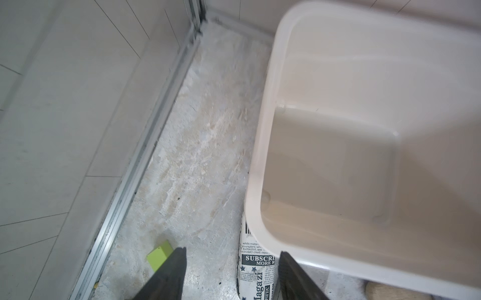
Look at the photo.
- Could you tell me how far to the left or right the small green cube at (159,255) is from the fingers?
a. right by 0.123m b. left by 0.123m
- b
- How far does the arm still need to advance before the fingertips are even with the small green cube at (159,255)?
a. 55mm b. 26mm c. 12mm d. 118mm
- d
